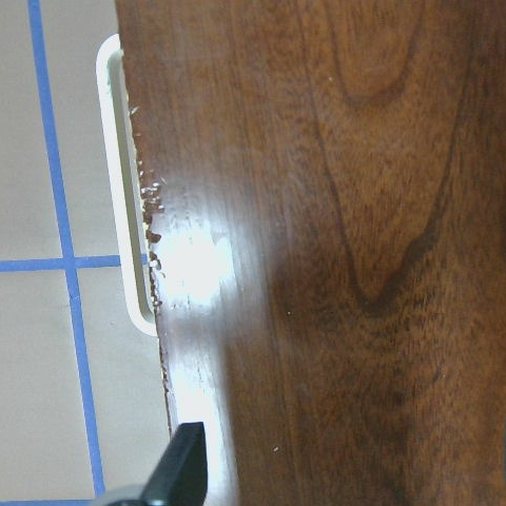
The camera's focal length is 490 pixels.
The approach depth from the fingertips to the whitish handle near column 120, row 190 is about 15.7 centimetres.
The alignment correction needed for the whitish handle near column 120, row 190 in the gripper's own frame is 13.5 centimetres to the left and 8.1 centimetres up.
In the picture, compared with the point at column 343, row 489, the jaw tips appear higher.
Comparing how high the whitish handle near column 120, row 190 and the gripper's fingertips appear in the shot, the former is higher.
